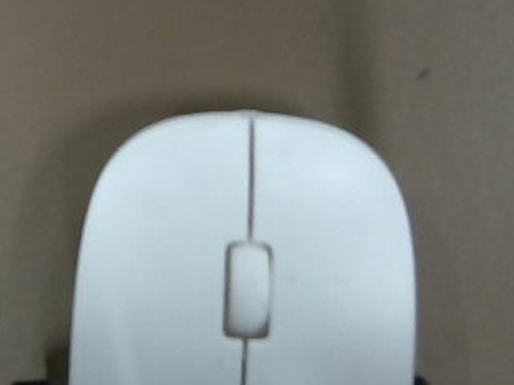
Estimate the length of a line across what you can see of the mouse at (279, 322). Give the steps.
Actual span ≈ 5.6 cm
Endpoints: (73, 322), (413, 322)
Span in the image = 413 - 73 = 340 px
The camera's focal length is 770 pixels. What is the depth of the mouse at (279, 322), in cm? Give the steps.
Distance from the camera = focal length · actual span / span in the image = 770 · 5.6 / 340 = 12.7 cm
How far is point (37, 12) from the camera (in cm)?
13.8
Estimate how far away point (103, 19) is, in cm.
13.8
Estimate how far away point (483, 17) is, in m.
0.137
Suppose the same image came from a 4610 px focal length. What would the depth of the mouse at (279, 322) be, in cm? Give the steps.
Distance from the camera = focal length · actual span / span in the image = 4610 · 5.6 / 340 = 75.9 cm
